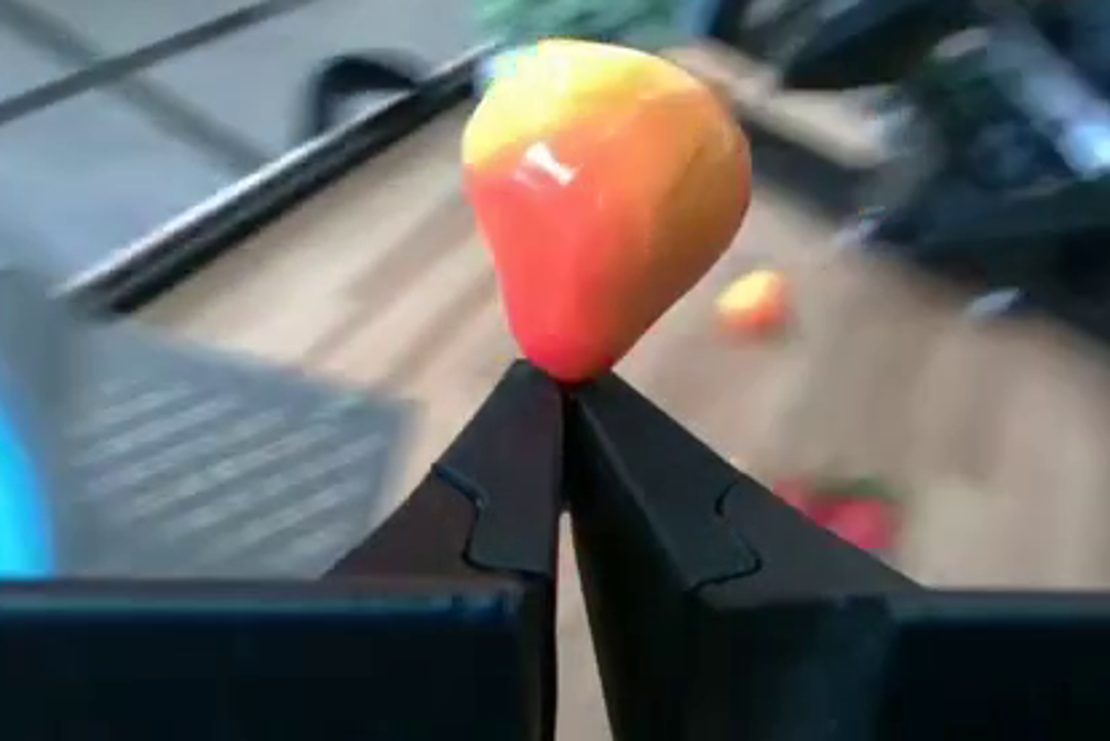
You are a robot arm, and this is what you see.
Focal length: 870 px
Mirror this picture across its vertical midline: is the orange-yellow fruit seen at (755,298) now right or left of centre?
left
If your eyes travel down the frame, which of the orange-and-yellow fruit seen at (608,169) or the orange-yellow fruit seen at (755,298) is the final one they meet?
the orange-yellow fruit
